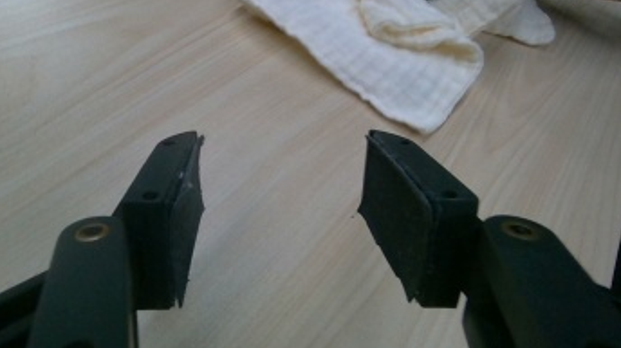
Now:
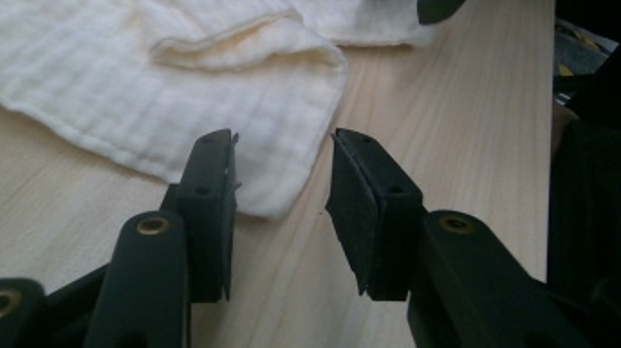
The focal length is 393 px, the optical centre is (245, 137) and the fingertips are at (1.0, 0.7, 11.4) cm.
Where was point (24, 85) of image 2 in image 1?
[298, 23]
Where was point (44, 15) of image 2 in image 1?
out of view
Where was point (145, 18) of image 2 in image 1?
[369, 10]
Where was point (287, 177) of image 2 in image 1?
[433, 116]
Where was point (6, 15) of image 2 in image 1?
out of view
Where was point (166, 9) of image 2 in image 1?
[384, 7]
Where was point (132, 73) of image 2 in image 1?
[354, 34]
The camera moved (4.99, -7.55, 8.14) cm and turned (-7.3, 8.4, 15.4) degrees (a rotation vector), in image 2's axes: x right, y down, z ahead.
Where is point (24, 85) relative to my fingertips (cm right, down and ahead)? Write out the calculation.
Match in image 1: (298, 23)
Lens distortion: small
Corrected for the turn = (298, 23) rotated by (7.3, -8.4, -15.4) degrees = (201, -35)
Parallax in x = 201 - 24 = 177 px
Pixels from centre = 201 - 245 = -44 px
Depth = (focal length * move right - pixels from centre * move ahead) / parallax = (393 * 4.99 - (-44) * 8.14) / 177 = (1961.07 - (-358.16)) / 177 = 2319.23 / 177 = 13.1 cm
Right of the camera = (x - centre x) * depth / focal length = (24 - 245) * 13.1 / 393 = -7.4 cm
Down from the camera = (y - centre y) * depth / focal length = (85 - 137) * 13.1 / 393 = -1.7 cm
Offset = (right, down, depth) - fingertips = (-7.4, -1.7, 13.1) - (1.0, 0.7, 11.4) = (-8.4, -2.4, 1.7) cm
Would the fingertips close on that exact spot? no
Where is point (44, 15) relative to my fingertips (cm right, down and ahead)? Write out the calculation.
Match in image 1: out of view, so can't triangulate
Depth by eye ~ 14.5 cm
Right of the camera = (x - centre x) * depth / focal length = (44 - 245) * 14.5 / 393 = -7.4 cm
Down from the camera = (y - centre y) * depth / focal length = (15 - 137) * 14.5 / 393 = -4.5 cm
Offset = (right, down, depth) - fingertips = (-7.4, -4.5, 14.5) - (1.0, 0.7, 11.4) = (-8.4, -5.2, 3.1) cm
Would the fingertips close on that exact spot? no
